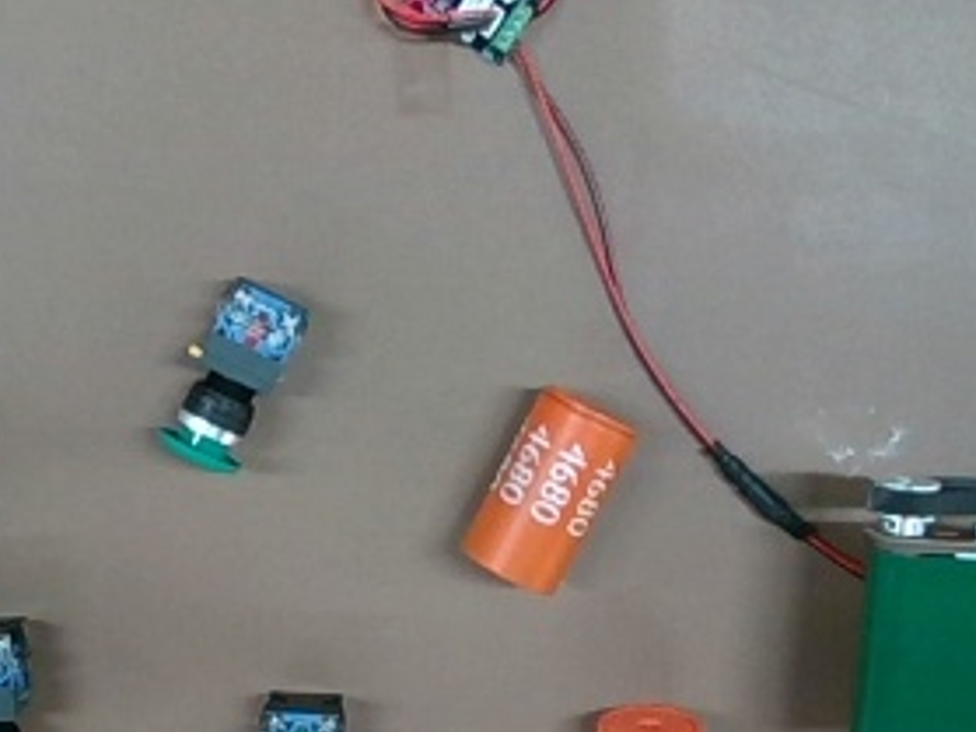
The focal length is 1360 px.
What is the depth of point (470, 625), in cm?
60.9
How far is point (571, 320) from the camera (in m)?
0.589
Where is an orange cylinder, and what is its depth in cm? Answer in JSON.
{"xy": [564, 457], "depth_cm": 55.4}
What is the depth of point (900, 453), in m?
0.602
